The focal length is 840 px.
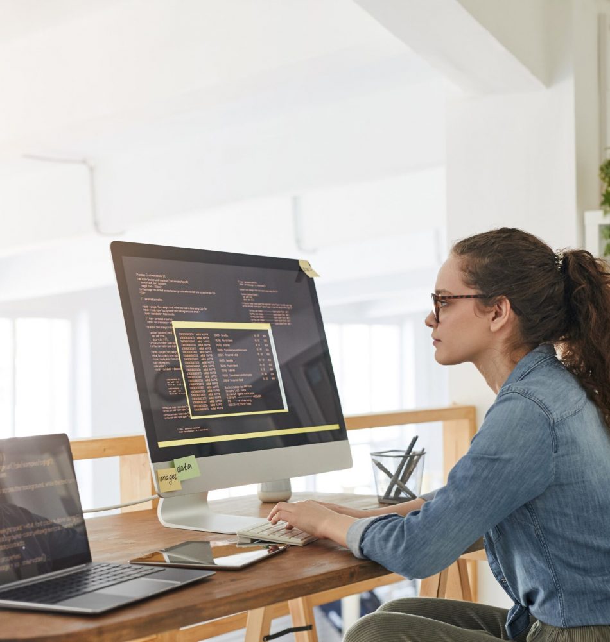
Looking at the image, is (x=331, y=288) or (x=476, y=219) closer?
(x=476, y=219)

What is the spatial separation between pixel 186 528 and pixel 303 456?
29cm

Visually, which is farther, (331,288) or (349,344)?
(349,344)

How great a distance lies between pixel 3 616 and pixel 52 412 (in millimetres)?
8607

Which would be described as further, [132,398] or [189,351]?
[132,398]

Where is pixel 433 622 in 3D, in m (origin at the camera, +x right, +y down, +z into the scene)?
(0.21, 0.49, 1.35)

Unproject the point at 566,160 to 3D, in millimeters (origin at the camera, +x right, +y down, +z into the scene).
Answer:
(922, -569, 2951)

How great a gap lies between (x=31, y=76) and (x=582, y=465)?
342 centimetres

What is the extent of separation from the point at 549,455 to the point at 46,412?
8.58 metres

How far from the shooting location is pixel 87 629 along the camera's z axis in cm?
88

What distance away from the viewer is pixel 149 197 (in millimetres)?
5289

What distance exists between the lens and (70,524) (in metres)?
1.16

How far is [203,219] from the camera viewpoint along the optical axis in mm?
6477

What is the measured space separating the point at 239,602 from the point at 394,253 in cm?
680

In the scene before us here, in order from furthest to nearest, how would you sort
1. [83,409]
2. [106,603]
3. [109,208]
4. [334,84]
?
[83,409], [109,208], [334,84], [106,603]

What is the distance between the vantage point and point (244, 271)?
168 centimetres

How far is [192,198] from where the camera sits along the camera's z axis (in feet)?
16.5

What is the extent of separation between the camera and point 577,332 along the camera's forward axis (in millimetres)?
1392

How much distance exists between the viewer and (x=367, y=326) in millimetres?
13109

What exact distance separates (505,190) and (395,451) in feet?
5.04

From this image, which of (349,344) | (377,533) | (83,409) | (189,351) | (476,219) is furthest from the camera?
(349,344)

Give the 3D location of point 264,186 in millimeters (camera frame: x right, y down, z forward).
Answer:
(-236, -780, 4836)

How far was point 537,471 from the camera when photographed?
1174mm
